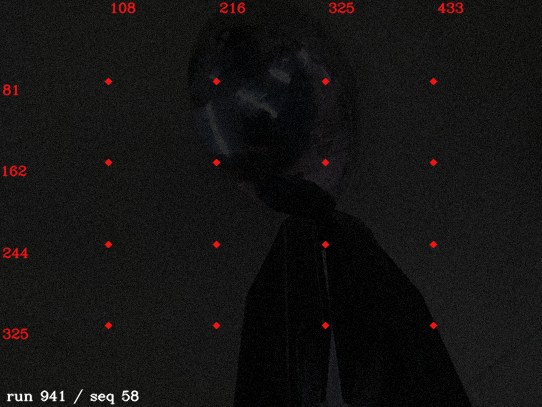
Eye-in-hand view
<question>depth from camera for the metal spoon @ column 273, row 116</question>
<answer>0.090 m</answer>
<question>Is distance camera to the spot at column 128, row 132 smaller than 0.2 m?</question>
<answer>yes</answer>
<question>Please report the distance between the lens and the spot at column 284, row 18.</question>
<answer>0.087 m</answer>
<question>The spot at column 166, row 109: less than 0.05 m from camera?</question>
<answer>no</answer>
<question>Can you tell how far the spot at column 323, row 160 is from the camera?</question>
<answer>0.097 m</answer>
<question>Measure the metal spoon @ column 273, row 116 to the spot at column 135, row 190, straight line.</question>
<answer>0.043 m</answer>
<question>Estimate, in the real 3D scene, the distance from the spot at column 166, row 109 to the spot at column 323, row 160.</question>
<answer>0.045 m</answer>
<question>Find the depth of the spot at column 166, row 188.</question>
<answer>0.094 m</answer>
